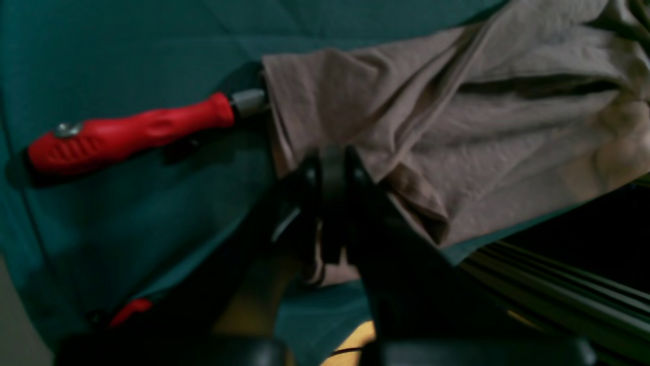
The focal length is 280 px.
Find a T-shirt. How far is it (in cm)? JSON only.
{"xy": [457, 131], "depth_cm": 19.7}
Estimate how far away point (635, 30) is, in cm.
23.3
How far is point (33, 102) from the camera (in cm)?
11.3
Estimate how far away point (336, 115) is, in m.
0.150
